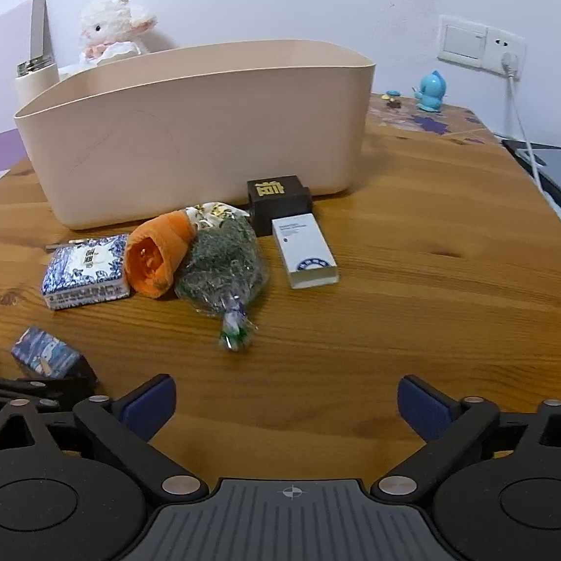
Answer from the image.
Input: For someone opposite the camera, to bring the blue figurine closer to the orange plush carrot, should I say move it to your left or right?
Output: Right.
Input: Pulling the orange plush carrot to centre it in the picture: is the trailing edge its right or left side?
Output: Left.
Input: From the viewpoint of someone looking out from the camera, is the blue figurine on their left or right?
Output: Right.
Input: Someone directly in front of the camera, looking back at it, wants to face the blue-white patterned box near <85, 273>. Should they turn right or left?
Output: Right.
